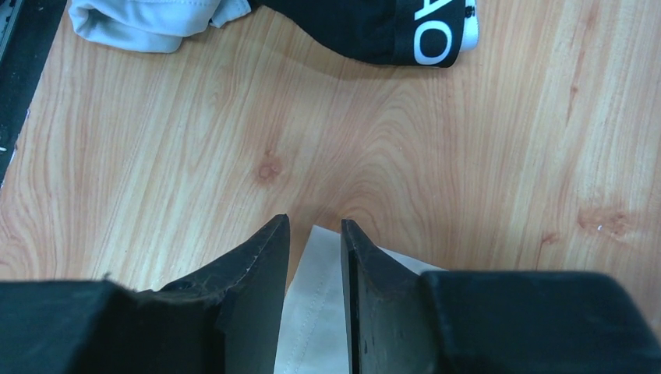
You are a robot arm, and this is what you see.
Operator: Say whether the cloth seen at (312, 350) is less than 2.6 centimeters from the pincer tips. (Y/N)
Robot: N.
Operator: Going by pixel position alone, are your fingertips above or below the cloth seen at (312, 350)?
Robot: Above.
